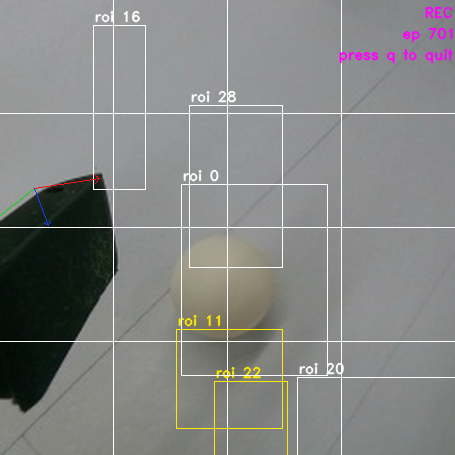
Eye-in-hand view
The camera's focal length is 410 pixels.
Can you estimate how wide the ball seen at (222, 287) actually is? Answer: 0.039 m
